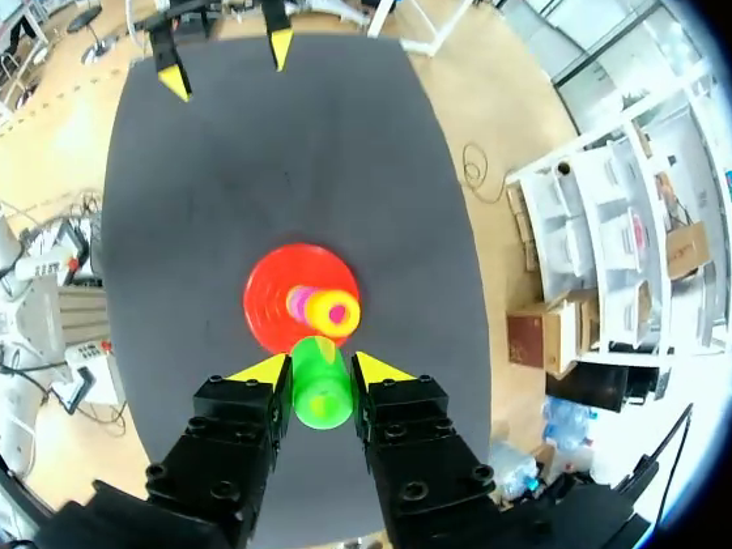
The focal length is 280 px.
Query: Which is more close to camera, the point at (x=498, y=124) or the point at (x=286, y=161)?
Result: The point at (x=286, y=161)
Query: From where the camera sits, does the point at (x=182, y=409) lie nearer than the point at (x=503, y=277)? Return a boolean.
Result: True
Query: What's the straight distance from the point at (x=136, y=336) over to the point at (x=182, y=409)?
Result: 141 millimeters
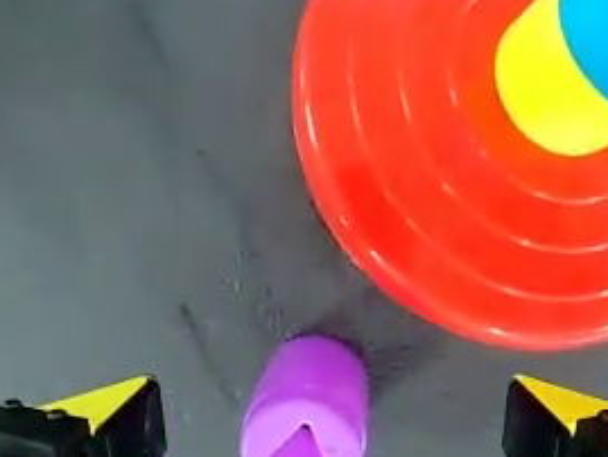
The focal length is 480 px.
Query: Which is more close to camera, the point at (x=505, y=320) or the point at (x=148, y=288)?
Result: The point at (x=505, y=320)
Query: From where the camera sits, does the point at (x=125, y=252) lie nearer than the point at (x=559, y=66)? Return a boolean.
Result: False
Query: What's the straight distance from the point at (x=148, y=288) over to the point at (x=211, y=14)?
Result: 101 millimeters
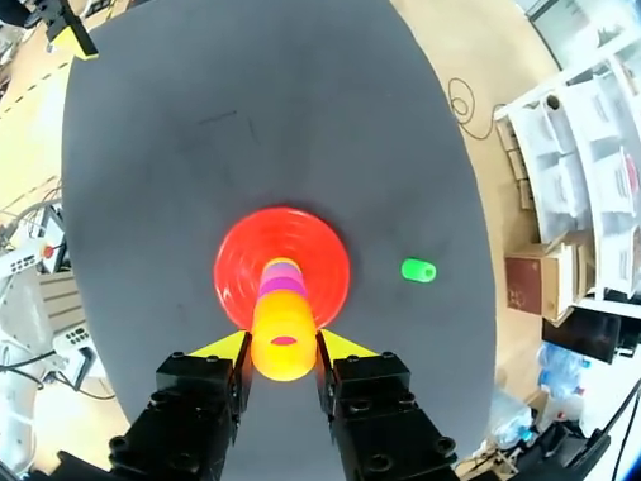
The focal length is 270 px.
Query: What's the straight distance from the point at (x=442, y=293) over to the point at (x=298, y=91)?
Result: 359 millimeters
